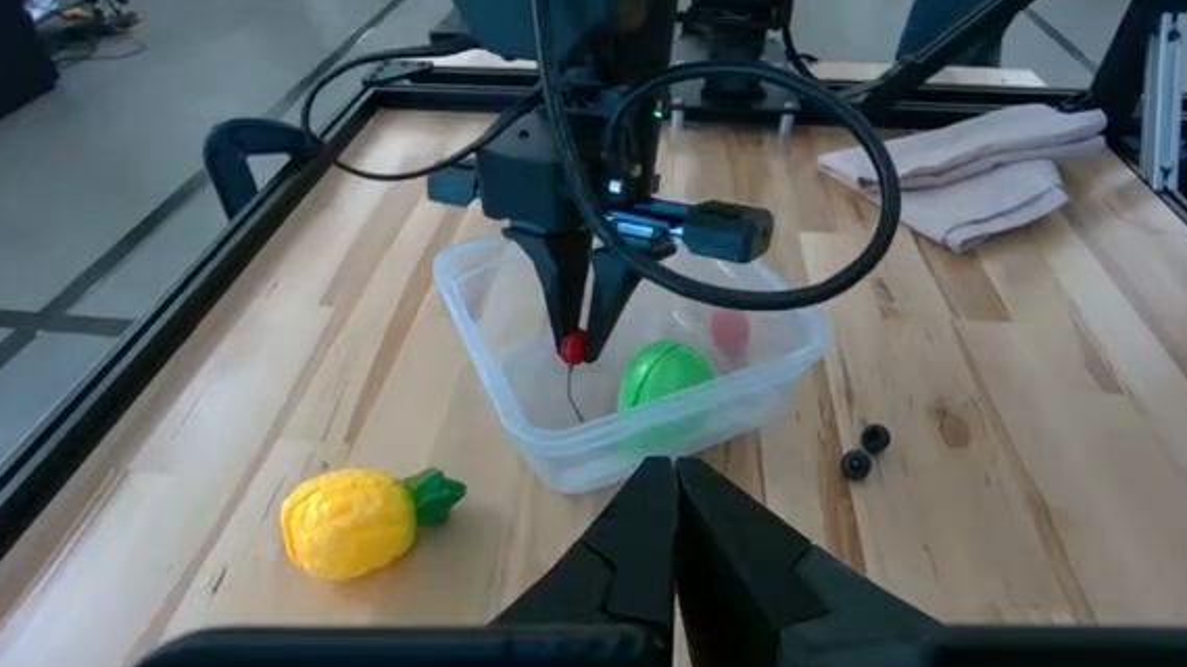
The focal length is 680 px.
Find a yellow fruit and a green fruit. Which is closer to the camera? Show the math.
Yellow fruit: pixel (351, 515), depth ≈ 28.9 cm
Green fruit: pixel (670, 367), depth ≈ 34.9 cm
Compare the depths: 28.9 < 34.9
Closer to the camera: yellow fruit
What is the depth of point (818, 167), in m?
0.594
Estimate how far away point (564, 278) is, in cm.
33.0
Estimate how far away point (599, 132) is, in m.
0.289
